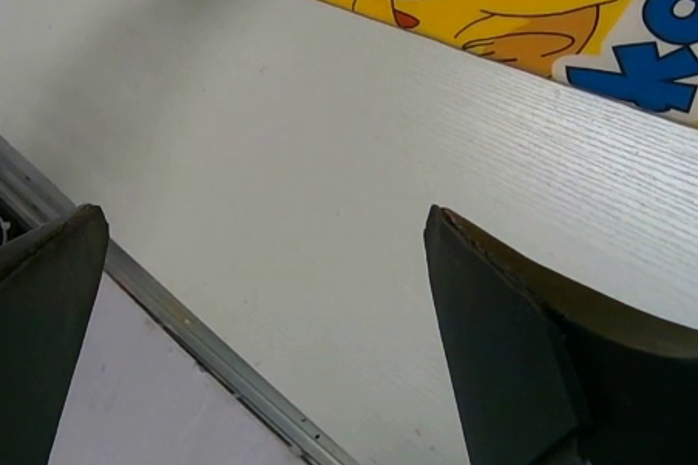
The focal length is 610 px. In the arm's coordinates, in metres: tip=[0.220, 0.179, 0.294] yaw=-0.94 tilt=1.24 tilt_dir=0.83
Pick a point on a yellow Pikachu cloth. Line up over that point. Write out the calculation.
Yellow Pikachu cloth: at (641, 0)
Where the gripper would land: (498, 293)
Gap right in the picture ≈ 0.106 m
Gap up in the picture ≈ 0.176 m
Picture right, in the arm's axes = (cos(yaw), sin(yaw)) = (cos(-0.94), sin(-0.94)) = (0.590, -0.808)
Picture up, in the arm's axes = (-sin(yaw), cos(yaw)) = (0.808, 0.590)
Move = gap right * picture right + gap up * picture up = 0.106 * (0.590, -0.808) + 0.176 * (0.808, 0.590) = (0.205, 0.018) m
Target = tip + move = (0.220, 0.179) + (0.205, 0.018) = (0.425, 0.197) m
Length of the move = sqrt(0.205^2 + 0.018^2) = 0.206 m
Lined up before moving (within 0.02 m)? 0.206 >= 0.02, so no
